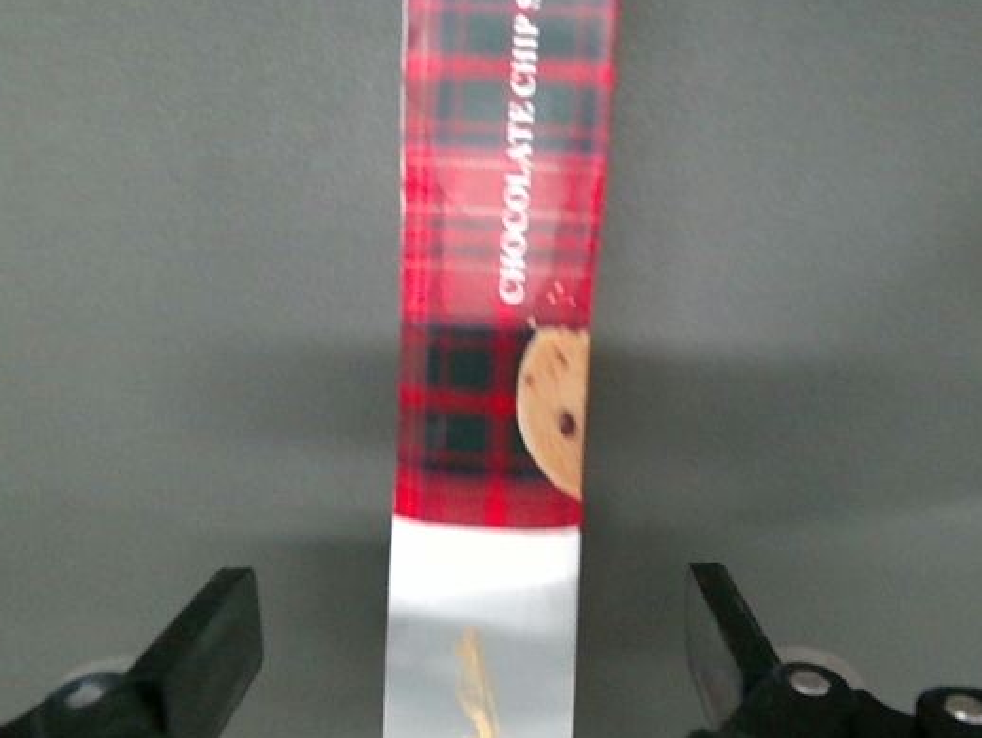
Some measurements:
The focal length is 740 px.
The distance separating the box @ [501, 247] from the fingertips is 7.3 centimeters.
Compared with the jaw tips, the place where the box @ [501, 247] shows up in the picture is higher.
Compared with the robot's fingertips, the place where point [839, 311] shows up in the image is higher.
